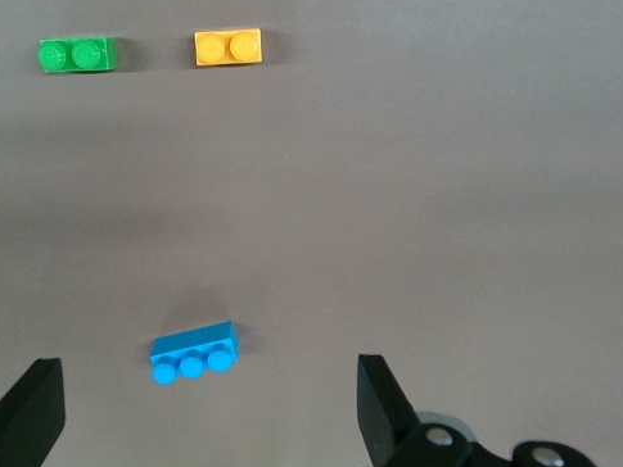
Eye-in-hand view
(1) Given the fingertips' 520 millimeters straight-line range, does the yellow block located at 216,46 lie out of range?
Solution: no
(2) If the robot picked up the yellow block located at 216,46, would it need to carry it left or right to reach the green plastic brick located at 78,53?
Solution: left
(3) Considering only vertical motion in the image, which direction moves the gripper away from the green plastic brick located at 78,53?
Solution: down
